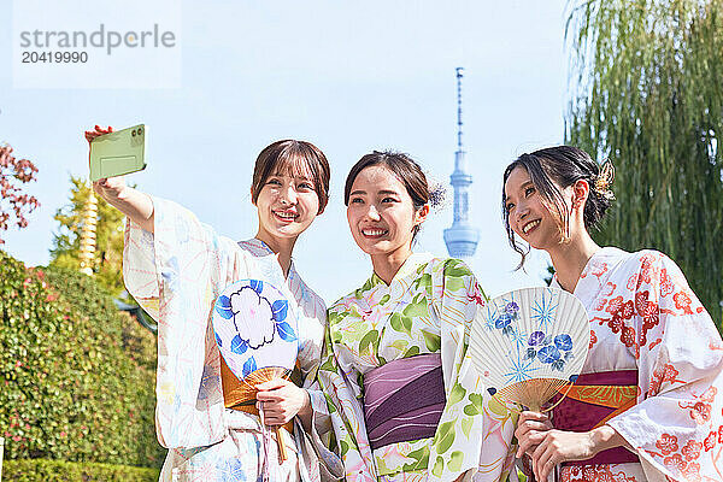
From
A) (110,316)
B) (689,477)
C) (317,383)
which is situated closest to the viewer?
(689,477)

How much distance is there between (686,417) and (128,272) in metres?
1.61

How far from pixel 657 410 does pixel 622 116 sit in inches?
256

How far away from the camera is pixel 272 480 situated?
2576 mm

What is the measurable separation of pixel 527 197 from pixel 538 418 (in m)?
0.65

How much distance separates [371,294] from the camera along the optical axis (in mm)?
2930

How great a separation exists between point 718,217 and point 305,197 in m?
6.08

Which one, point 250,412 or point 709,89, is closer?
point 250,412

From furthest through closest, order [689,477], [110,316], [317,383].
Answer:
1. [110,316]
2. [317,383]
3. [689,477]

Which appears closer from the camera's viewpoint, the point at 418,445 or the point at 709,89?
the point at 418,445

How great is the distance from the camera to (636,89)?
843 cm

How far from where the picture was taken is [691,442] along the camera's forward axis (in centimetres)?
232

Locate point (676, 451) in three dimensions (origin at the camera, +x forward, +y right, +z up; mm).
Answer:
(2318, 823, -549)

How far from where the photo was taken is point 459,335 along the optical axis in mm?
2643

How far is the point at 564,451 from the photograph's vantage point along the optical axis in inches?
91.0

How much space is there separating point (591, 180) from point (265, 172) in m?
1.02

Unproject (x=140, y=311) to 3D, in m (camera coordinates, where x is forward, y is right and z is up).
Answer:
(10.31, -2.57, -0.82)

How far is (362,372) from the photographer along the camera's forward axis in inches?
111

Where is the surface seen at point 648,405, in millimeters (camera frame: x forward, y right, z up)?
(2314, 750, -429)

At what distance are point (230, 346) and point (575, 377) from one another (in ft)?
3.24

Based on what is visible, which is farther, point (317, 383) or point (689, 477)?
point (317, 383)

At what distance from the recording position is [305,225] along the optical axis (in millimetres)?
2920

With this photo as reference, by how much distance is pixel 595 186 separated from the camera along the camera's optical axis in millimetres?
2656
